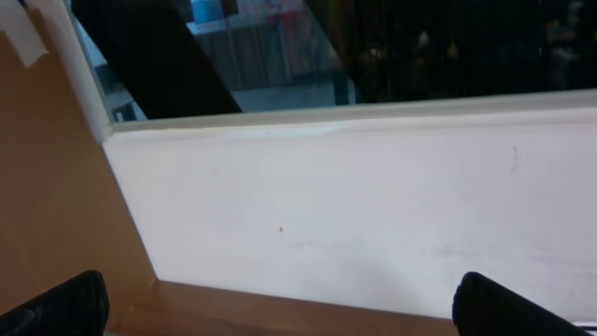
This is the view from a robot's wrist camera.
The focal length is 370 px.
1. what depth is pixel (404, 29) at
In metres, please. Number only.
0.490
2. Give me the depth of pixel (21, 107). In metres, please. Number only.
0.536
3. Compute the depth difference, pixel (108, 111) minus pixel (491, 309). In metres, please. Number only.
0.602
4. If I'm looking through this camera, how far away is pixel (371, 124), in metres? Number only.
0.524
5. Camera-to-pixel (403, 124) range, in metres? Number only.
0.511
